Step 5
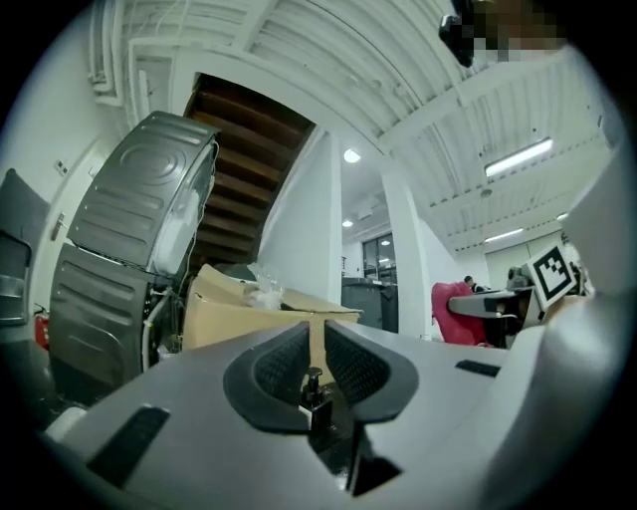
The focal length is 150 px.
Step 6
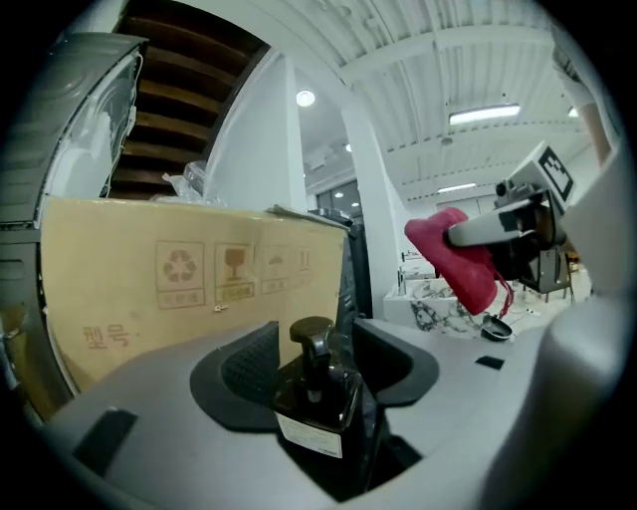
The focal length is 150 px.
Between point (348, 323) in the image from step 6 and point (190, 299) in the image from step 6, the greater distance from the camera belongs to point (348, 323) in the image from step 6.
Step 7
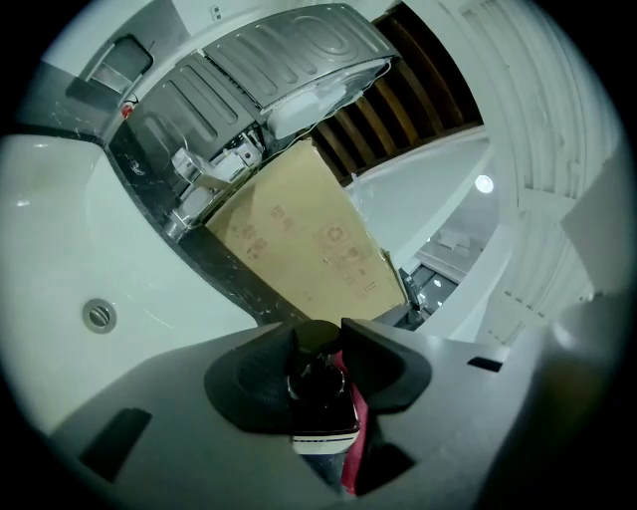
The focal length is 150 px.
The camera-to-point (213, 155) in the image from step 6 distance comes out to 1.35 m.
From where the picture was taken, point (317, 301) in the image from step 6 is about 0.30 m away.
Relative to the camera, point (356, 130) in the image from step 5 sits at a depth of 1.22 m.
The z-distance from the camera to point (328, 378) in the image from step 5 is 0.42 m.
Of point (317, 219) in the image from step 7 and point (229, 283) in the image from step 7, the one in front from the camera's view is point (229, 283) in the image from step 7.
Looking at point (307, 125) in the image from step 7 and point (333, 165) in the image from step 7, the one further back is point (333, 165) in the image from step 7.
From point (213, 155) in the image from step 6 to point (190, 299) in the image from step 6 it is 1.96 m.
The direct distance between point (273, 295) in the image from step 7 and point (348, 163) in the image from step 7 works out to 1.95 m.
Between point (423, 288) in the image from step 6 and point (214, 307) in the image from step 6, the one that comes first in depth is point (214, 307) in the image from step 6.
